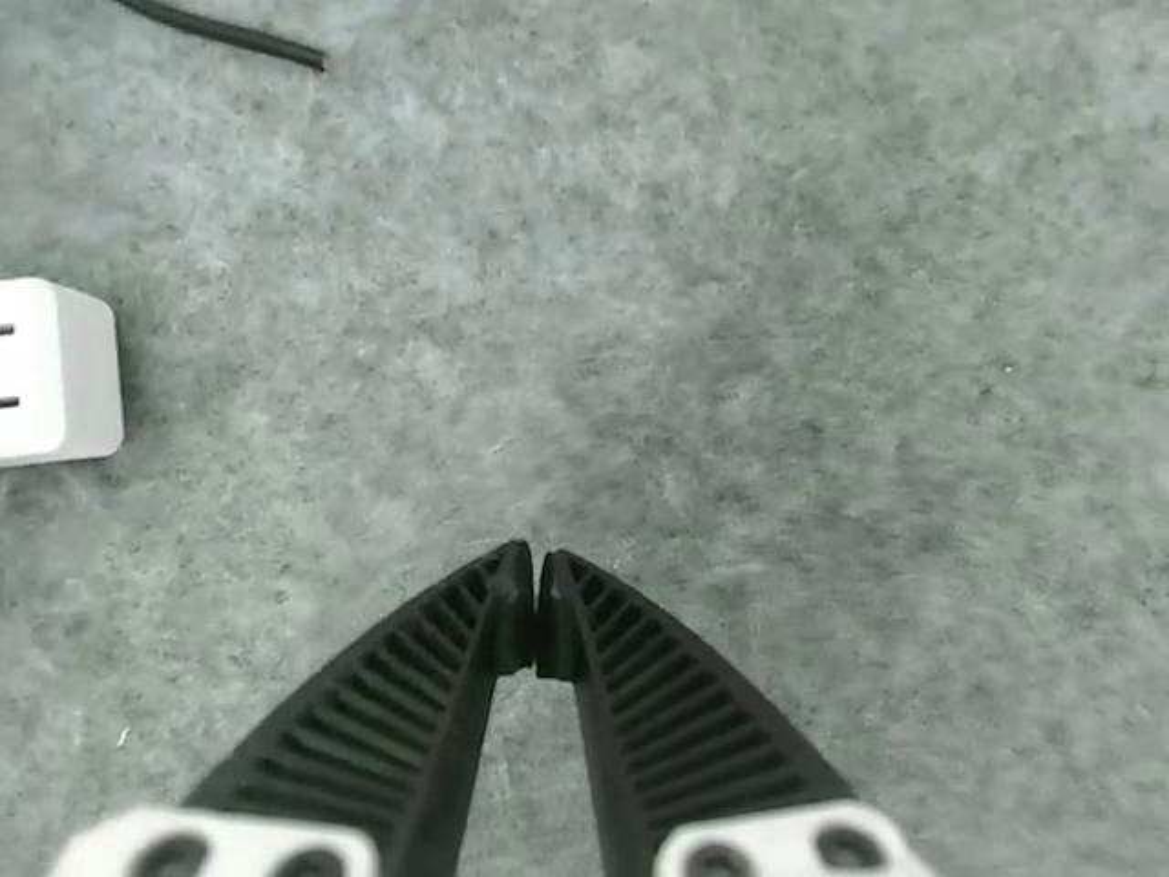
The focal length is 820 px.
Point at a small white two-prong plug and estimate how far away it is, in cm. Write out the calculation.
Location: (59, 338)
Edge pixels: (62, 287), (62, 461)
Size in the image = 461 - 287 = 174 px
Real size ≈ 3.0 cm
Depth = focal length · real size / size in the image = 820 · 3.0 / 174 = 14.1 cm
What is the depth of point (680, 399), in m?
0.161
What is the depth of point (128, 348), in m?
0.157
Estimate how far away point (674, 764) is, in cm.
8.5
